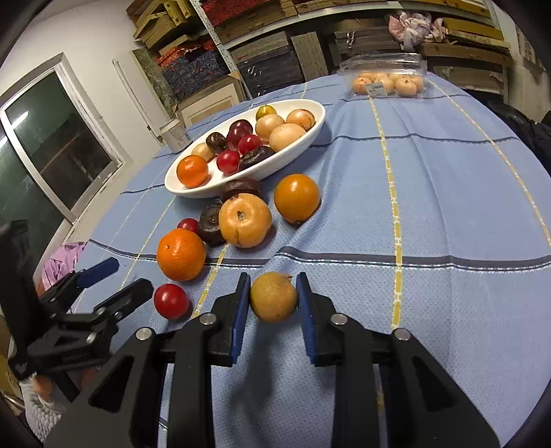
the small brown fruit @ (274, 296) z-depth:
4.1in
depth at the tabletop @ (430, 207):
5.3in
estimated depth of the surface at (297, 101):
12.3in
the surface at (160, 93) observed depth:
50.7in
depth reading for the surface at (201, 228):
7.8in
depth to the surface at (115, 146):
43.7in
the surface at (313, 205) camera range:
6.4in
